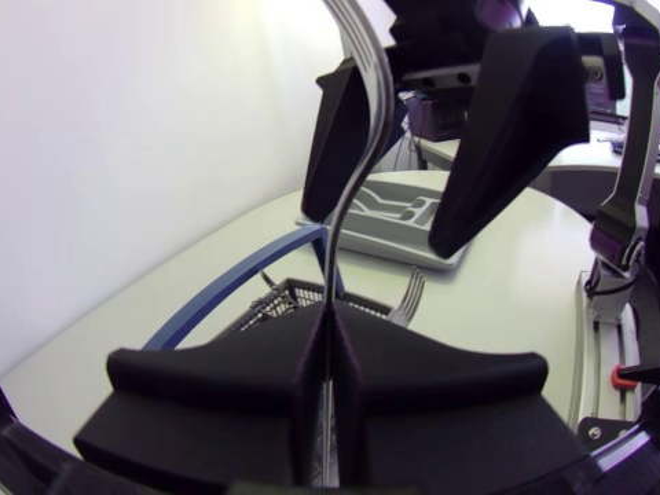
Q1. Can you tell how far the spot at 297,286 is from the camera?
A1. That's 38.3cm.

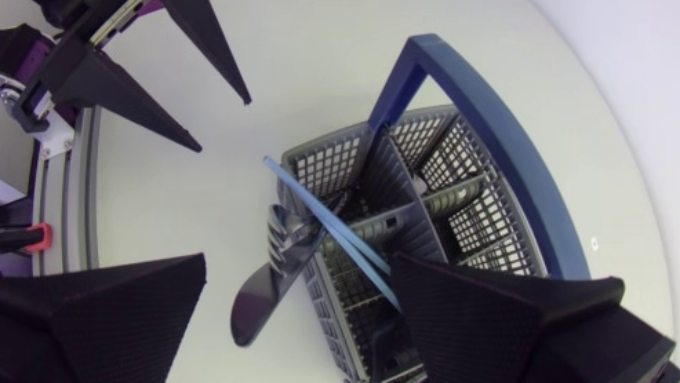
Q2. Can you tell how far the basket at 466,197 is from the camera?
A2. That's 22.9cm.

